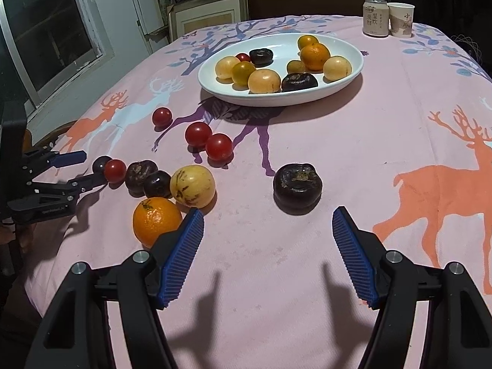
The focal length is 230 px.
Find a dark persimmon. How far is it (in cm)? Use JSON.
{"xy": [297, 186], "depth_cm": 18.1}
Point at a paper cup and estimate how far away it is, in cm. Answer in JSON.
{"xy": [402, 20], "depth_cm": 42.1}
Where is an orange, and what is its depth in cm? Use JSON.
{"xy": [156, 220], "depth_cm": 16.0}
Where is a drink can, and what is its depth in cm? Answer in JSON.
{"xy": [376, 17], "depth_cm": 43.2}
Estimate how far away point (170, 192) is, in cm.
21.3
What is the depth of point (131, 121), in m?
0.338
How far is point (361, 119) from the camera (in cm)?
25.5
